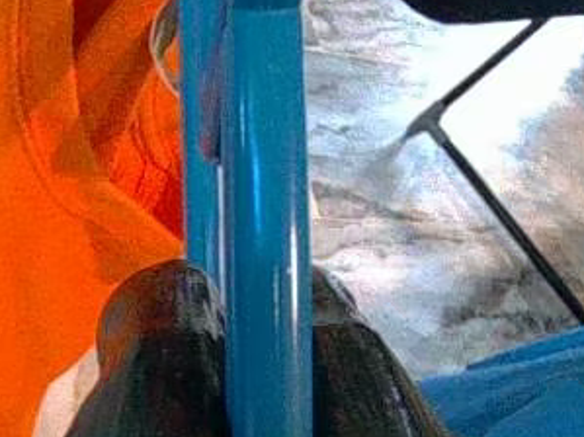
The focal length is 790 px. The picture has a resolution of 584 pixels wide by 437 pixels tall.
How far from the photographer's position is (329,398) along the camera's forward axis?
2.61 inches

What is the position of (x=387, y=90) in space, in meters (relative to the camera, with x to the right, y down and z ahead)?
(0.146, -0.199, 1.307)

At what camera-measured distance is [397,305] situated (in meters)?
1.080

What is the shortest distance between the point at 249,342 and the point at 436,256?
3.677 ft

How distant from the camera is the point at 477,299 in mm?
1155

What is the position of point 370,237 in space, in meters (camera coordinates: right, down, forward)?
(0.104, 0.028, 1.121)

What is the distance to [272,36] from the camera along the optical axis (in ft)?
0.215

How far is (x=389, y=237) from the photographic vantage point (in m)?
1.138

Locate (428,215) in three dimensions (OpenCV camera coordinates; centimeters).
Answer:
(19.4, -0.2, 120.0)

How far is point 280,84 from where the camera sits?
0.065m

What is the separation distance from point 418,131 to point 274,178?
49.03 inches

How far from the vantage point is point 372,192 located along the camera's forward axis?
116.8cm

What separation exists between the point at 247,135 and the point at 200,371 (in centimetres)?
2.0

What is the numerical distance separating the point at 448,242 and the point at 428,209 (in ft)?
0.185

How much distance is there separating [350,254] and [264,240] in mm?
1028

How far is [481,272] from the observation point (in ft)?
3.898

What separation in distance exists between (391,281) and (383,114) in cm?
30.2

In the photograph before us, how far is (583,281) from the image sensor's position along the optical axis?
4.175ft
